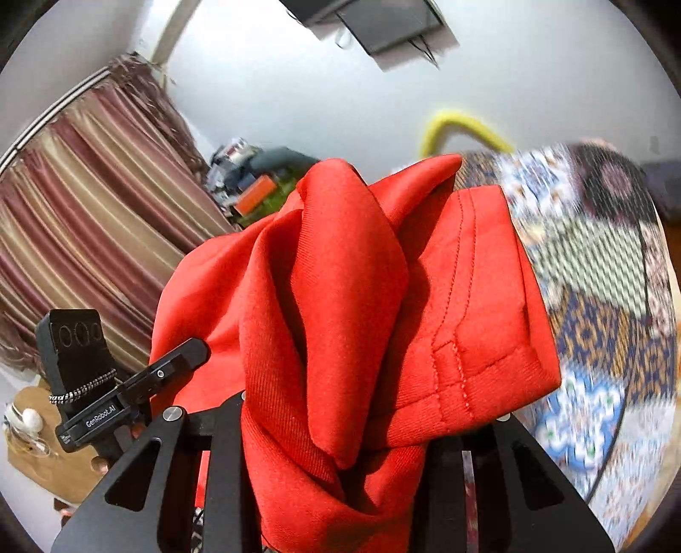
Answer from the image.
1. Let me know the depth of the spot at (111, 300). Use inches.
About 47.8 in.
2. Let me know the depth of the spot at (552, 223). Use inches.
About 14.8 in.
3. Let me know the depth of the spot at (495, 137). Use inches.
About 39.2 in.
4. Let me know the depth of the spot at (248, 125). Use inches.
About 61.6 in.
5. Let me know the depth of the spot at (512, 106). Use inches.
About 31.8 in.
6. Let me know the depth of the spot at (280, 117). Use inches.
About 56.6 in.
